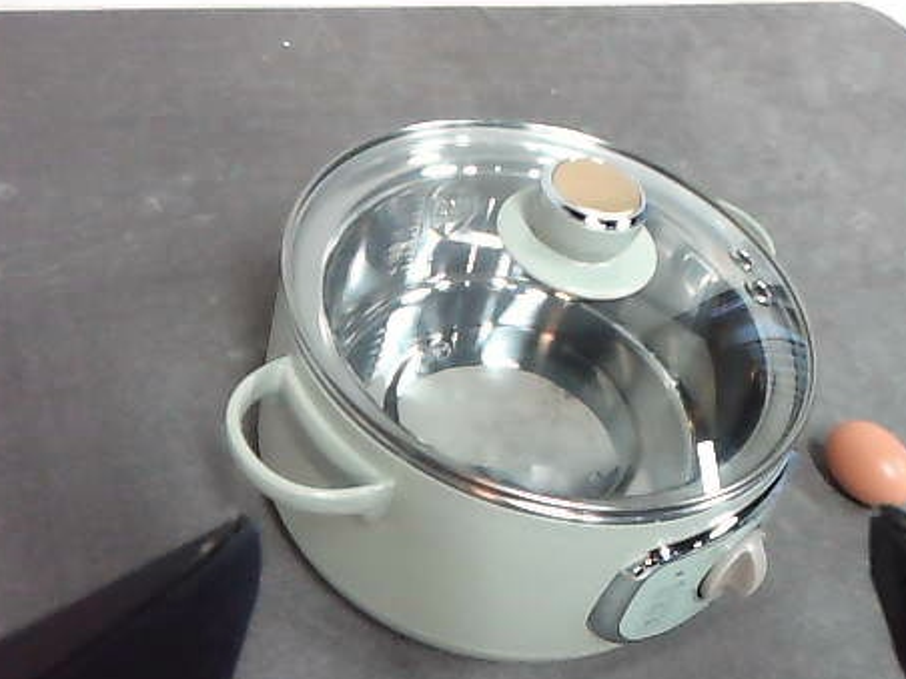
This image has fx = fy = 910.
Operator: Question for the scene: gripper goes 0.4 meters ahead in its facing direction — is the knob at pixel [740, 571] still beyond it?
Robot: Nope.
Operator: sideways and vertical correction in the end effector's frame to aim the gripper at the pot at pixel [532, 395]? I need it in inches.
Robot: 0.8 inches to the left and 5.0 inches down.
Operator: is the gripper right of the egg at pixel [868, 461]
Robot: Nope.
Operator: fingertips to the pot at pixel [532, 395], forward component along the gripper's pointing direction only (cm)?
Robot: Approx. 35.6 centimeters.
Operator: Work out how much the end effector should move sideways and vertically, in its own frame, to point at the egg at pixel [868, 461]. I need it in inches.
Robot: 7.0 inches to the right and 6.8 inches down.
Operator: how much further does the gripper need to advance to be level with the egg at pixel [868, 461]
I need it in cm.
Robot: Approx. 36.6 centimeters.
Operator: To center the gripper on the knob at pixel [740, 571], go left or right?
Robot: Right.
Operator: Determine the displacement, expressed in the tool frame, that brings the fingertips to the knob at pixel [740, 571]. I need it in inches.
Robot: 2.9 inches to the right, 5.8 inches down and 8.3 inches forward.
